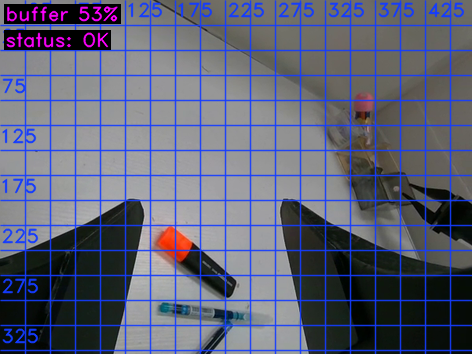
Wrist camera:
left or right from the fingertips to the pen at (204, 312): Left.
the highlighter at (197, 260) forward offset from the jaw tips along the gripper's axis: 0.052 m.
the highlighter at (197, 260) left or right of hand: Left.
